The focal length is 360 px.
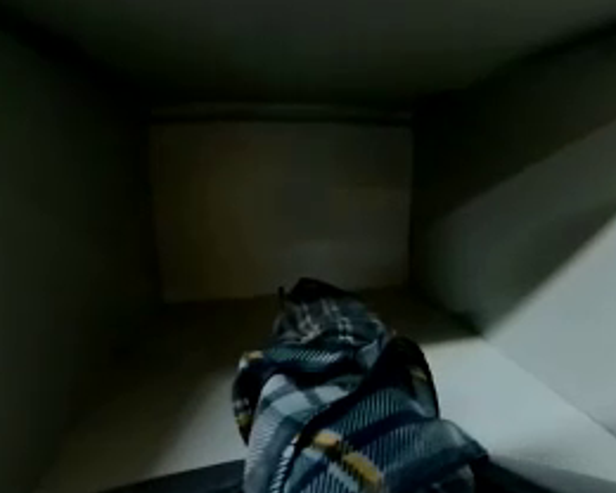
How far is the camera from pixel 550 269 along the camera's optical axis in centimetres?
18.1

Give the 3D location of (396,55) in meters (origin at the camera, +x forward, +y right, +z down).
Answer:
(0.222, 0.055, -0.128)

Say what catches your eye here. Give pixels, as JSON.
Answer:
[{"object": "umbrella", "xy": [339, 444]}]

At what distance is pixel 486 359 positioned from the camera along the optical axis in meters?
0.218

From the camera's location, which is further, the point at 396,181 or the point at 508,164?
the point at 396,181

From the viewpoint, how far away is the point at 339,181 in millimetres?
391

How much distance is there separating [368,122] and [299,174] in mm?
94

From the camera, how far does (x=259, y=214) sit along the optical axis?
1.276ft

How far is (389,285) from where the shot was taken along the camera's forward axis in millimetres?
410

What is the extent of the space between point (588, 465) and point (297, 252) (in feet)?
1.085

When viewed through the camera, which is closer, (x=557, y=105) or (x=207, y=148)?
(x=557, y=105)

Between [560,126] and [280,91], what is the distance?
9.24 inches

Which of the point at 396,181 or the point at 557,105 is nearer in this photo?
the point at 557,105

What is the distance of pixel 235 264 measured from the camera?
394 mm

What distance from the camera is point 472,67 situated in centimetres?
22.6

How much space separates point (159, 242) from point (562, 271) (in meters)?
0.372

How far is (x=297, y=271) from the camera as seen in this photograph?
0.402 meters

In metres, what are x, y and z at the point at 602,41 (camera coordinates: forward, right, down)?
(0.137, 0.147, -0.113)
